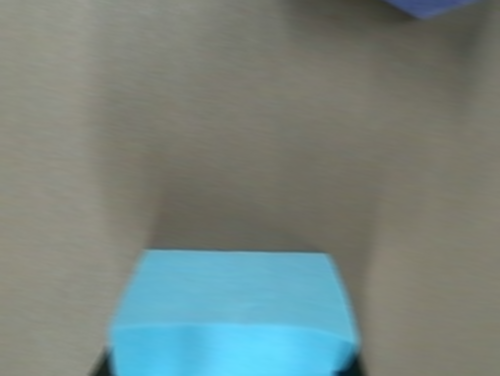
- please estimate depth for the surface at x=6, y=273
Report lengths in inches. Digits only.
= 7.5
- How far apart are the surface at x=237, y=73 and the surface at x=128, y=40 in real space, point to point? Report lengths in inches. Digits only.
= 1.4
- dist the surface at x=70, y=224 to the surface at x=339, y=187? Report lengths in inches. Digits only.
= 3.5
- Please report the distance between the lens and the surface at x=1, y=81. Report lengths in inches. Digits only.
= 7.1
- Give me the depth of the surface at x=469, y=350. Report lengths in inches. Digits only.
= 7.9
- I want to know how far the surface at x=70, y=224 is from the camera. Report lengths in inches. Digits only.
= 7.4
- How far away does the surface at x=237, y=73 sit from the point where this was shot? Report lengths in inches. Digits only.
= 7.1
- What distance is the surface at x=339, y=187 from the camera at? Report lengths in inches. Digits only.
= 7.5
